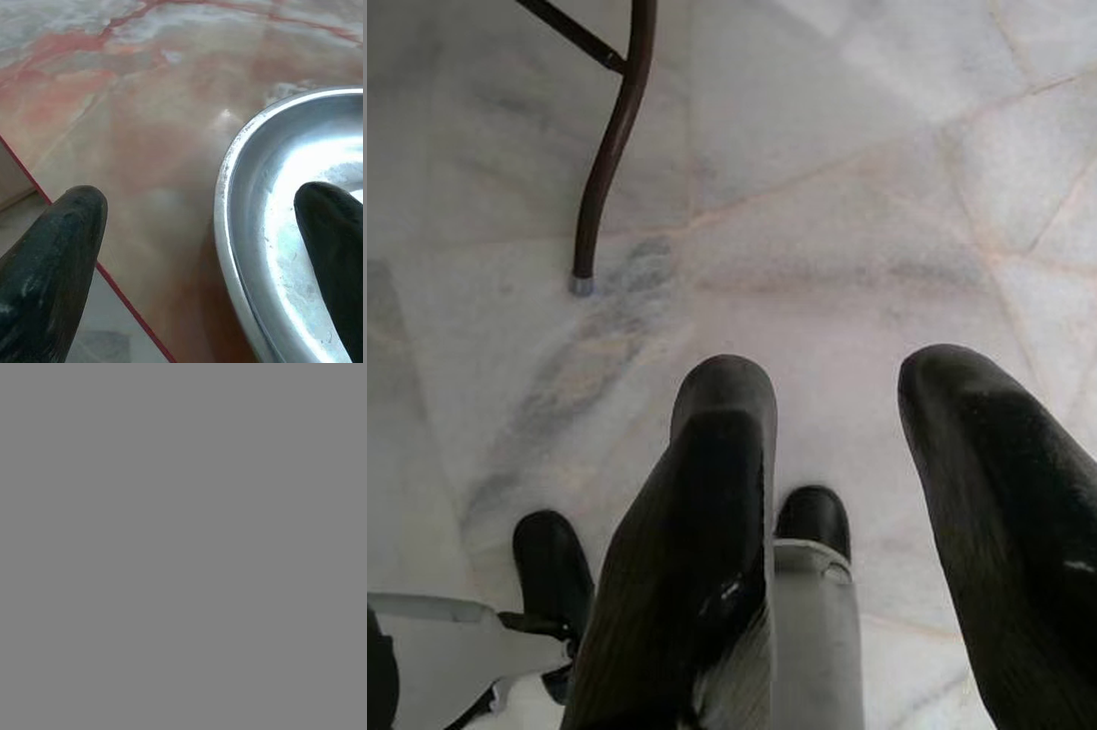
Prompt: Tell me how far into the scene the tiled floor at pixel (893, 182) sits, measured from the camera.
Response: 62.7cm

Prompt: Check whether the distance from the camera to point (451, 575) exceeds 33cm.
Response: yep

Prompt: What's the distance to point (934, 215) from the camera position?
Response: 61.7cm

Prompt: What's the distance from my viewpoint to point (570, 396)?
Response: 66.2cm

